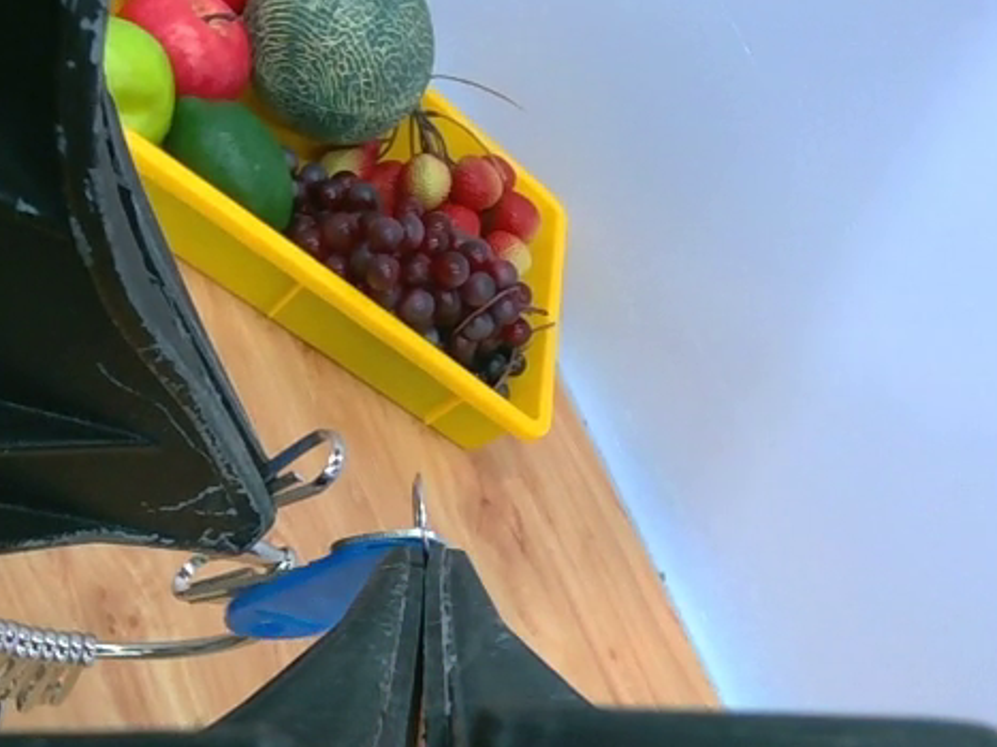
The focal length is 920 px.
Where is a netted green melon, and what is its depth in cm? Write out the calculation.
Position in the image: (334, 16)
Edges: (252, 49), (432, 49)
Size in pixels = 432 − 252 = 180 px
Physical size ≈ 10.9 cm
Distance from the camera = focal length × physical size / size in pixels = 920 × 10.9 / 180 = 55.7 cm
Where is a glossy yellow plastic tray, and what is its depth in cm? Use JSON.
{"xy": [220, 240], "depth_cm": 50.4}
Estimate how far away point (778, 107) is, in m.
0.634
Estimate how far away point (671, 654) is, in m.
0.695
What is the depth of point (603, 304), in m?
0.742
